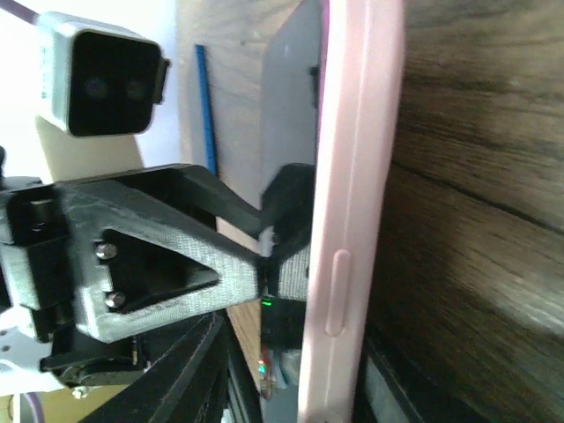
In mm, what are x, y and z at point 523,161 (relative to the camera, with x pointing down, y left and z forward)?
(-9, -42, 58)

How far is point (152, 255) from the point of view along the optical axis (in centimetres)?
15.0

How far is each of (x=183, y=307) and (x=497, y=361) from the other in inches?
4.02

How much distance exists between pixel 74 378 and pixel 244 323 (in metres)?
0.210

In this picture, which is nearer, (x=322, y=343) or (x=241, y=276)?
(x=322, y=343)

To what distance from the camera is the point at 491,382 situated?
0.220 ft

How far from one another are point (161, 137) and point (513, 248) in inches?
23.85

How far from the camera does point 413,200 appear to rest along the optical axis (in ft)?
0.273

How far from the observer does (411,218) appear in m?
0.084

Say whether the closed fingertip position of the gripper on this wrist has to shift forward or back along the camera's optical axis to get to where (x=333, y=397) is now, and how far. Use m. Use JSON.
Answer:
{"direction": "back", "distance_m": 0.026}

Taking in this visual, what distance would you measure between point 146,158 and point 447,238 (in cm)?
60.1

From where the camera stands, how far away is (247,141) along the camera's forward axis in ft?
0.686

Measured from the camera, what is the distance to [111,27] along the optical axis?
141 mm

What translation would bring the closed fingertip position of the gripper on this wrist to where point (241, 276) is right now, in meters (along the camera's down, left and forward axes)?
(-0.012, 0.015, 0.023)

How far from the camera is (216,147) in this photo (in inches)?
11.59

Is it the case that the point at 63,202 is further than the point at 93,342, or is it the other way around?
the point at 93,342

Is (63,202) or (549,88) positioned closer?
(549,88)

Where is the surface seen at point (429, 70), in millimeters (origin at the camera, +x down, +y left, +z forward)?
(-31, -33, 75)

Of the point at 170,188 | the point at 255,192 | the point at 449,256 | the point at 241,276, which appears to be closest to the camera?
the point at 449,256

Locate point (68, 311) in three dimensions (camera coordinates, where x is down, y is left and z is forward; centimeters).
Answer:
(4.4, 9.3, 14.9)

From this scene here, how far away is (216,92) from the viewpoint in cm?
27.9

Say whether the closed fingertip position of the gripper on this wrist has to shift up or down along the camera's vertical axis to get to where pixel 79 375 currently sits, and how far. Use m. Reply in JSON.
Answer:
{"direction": "down", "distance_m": 0.124}

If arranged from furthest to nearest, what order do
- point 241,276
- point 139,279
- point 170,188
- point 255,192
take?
point 255,192
point 170,188
point 139,279
point 241,276

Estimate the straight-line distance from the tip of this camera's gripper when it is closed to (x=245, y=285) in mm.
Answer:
29

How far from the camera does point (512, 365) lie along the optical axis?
63mm

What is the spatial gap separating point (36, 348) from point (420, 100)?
384 mm

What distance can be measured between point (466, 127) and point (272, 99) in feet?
0.344
